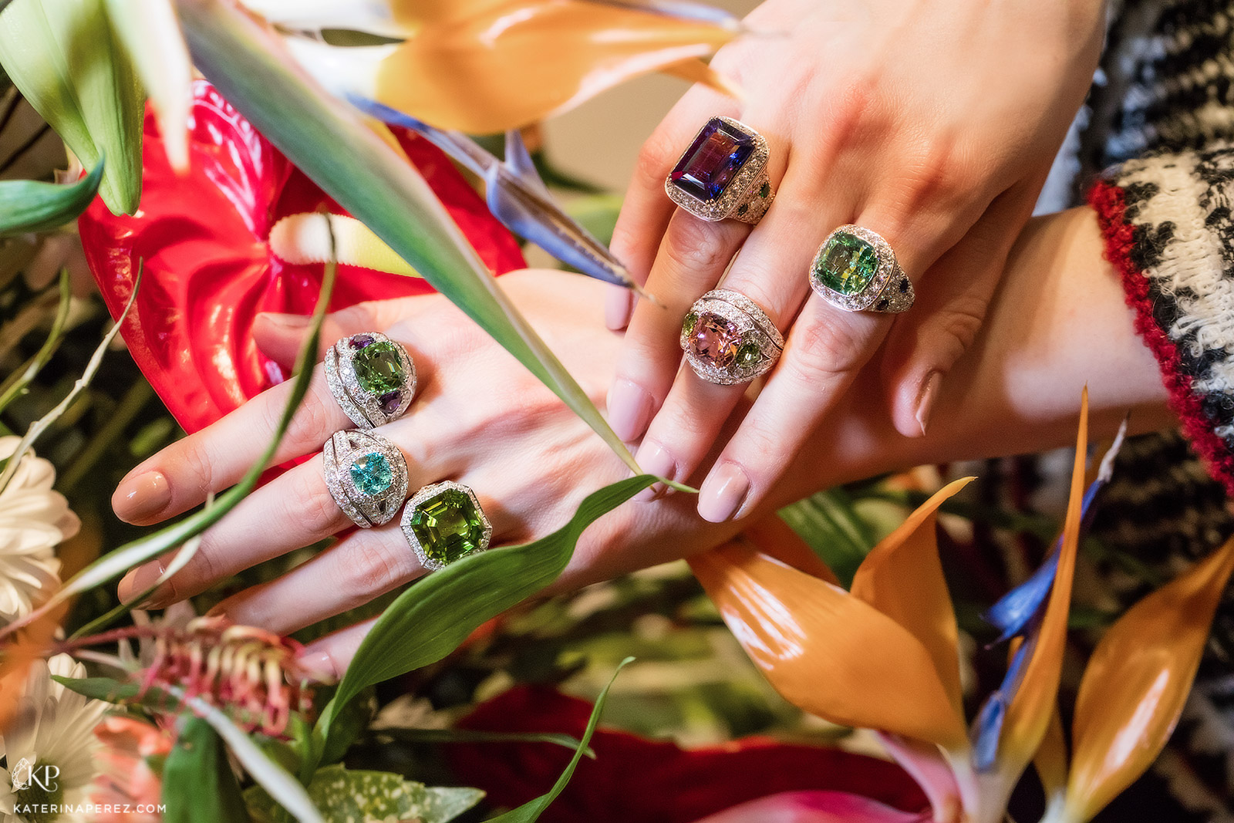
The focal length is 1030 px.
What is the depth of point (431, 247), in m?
0.13
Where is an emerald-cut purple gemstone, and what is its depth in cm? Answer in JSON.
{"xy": [713, 160], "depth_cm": 20.2}
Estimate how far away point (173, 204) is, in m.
0.21
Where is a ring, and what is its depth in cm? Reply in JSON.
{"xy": [723, 173], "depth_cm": 20.3}
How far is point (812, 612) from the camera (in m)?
0.19
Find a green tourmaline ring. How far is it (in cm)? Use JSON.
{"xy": [861, 273], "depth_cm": 20.7}
